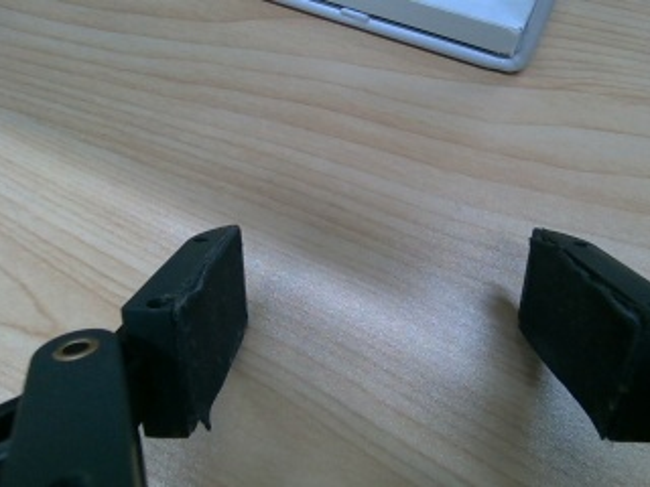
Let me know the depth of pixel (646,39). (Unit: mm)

148mm

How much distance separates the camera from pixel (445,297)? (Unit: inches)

4.2in

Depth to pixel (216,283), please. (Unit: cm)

7.6cm

